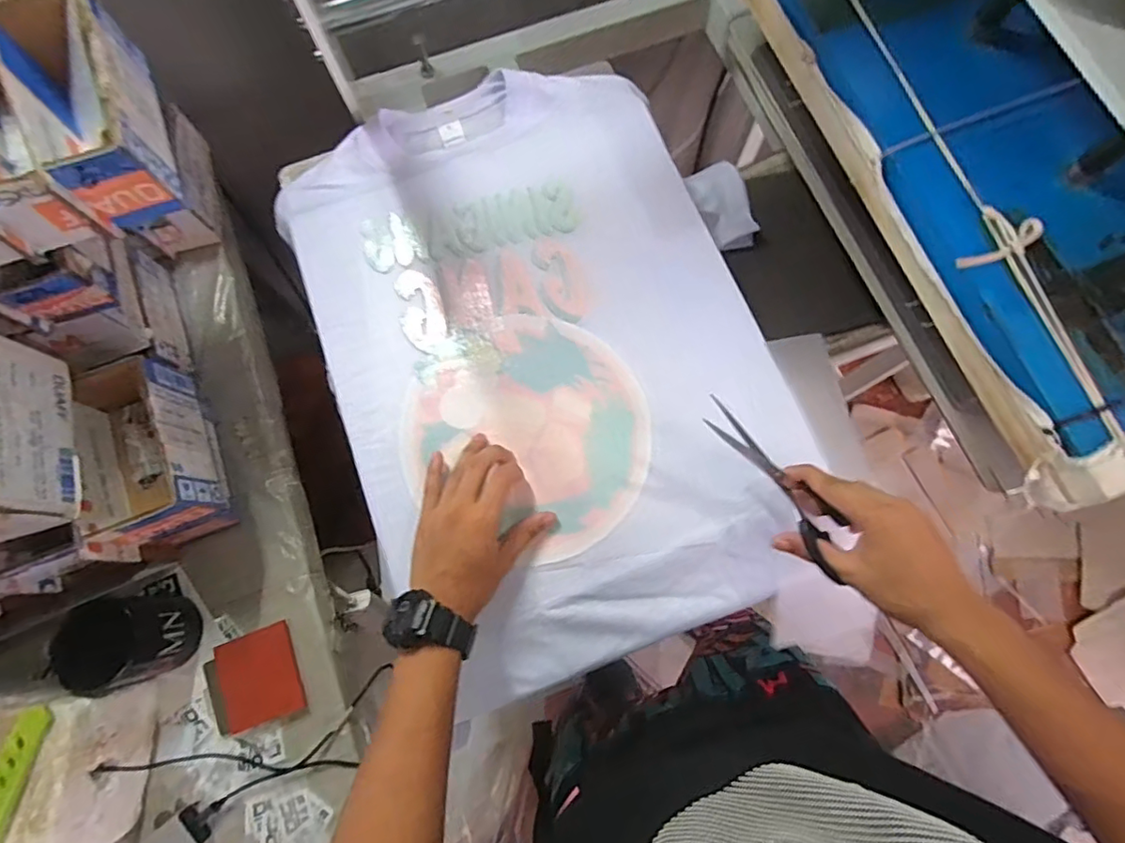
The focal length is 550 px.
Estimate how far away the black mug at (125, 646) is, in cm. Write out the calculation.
Edges: (49, 666), (200, 612)
Actual size ≈ 16.0 cm
Size in pixels = √((200 - 49)² + (666 - 612)²) = 160 px
Distance = focal length · actual size / size in pixels = 550 · 16.0 / 160 = 55.0 cm
